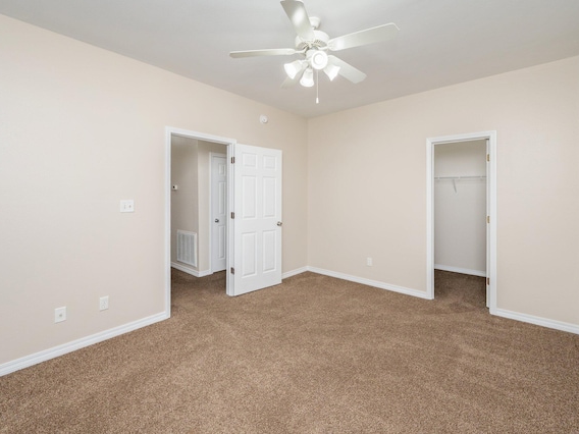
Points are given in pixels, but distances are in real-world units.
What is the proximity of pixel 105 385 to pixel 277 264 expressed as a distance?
8.71 feet

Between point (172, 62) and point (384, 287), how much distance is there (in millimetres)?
3857

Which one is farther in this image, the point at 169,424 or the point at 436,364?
the point at 436,364

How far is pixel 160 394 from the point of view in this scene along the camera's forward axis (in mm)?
2001

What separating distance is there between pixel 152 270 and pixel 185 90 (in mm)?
2051

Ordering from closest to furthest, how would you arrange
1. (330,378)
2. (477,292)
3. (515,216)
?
(330,378) → (515,216) → (477,292)

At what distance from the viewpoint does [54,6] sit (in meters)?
2.15

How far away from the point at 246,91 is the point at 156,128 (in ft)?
4.14

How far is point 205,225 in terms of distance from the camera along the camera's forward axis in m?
5.10

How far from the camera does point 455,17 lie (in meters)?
2.20

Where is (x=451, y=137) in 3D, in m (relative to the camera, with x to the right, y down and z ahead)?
(1.98, -0.98, 3.54)

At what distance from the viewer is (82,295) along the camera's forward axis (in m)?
2.68

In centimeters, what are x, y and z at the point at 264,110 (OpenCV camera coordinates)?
(-36, -157, 431)

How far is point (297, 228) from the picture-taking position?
4998mm

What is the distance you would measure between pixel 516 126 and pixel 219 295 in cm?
403

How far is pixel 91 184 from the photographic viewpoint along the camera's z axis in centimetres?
270

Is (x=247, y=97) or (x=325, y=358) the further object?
(x=247, y=97)

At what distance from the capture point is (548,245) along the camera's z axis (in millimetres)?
2941

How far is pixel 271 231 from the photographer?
4.39 meters

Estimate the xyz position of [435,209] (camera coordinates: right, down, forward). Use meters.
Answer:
(2.77, -0.14, 5.48)

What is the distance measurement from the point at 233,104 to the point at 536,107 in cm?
343

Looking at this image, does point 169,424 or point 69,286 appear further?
point 69,286

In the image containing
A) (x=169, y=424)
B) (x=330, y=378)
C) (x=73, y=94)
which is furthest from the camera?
(x=73, y=94)
